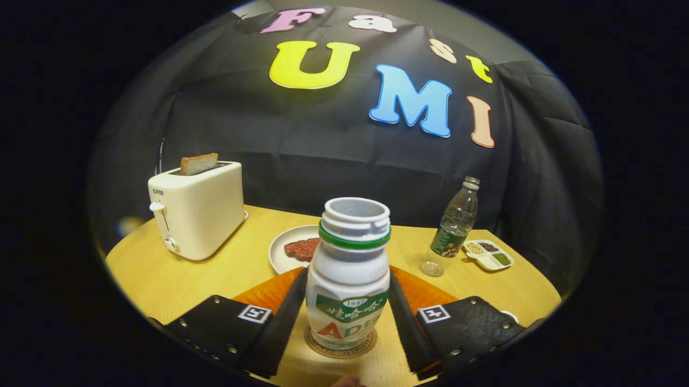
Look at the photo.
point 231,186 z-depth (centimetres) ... 31.4
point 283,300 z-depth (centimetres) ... 8.5
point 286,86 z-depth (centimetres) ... 43.7
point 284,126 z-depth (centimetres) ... 49.0
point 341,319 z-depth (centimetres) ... 9.5
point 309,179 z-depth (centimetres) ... 55.9
